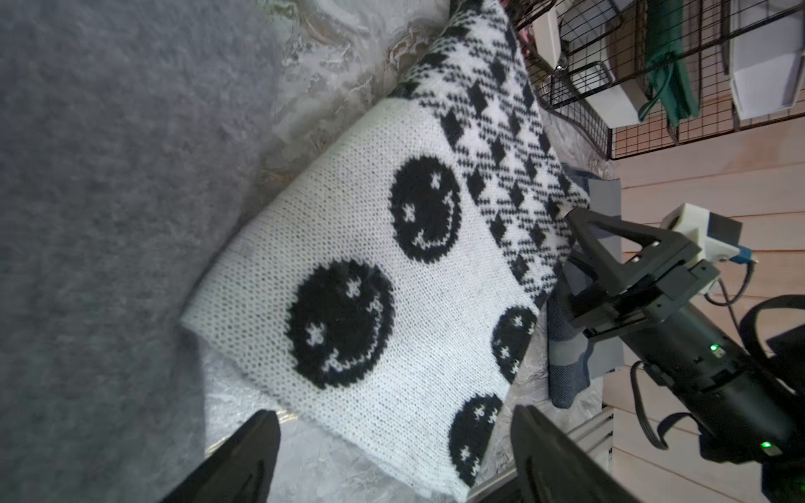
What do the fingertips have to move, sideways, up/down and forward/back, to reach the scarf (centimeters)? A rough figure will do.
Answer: 1 left, 1 up, 8 forward
